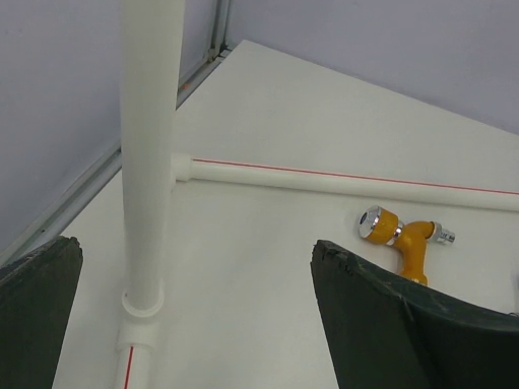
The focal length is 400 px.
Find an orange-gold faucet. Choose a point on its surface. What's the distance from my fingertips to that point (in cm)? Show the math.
Where the fingertips would meet: at (195, 250), depth ≈ 14.9 cm
Orange-gold faucet: at (380, 227), depth ≈ 42.0 cm
Forward = object depth − fingertip depth = 42.0 − 14.9 = 27.1 cm
Right of the fingertips ≈ 19.0 cm
Down from the fingertips ≈ 0.9 cm
Total distance = √(forward² + right² + down²) = √(27.1² + 19.0² + 0.9²) = 33.1 cm
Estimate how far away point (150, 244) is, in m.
0.26
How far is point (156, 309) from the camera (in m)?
0.33
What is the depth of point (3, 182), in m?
0.40
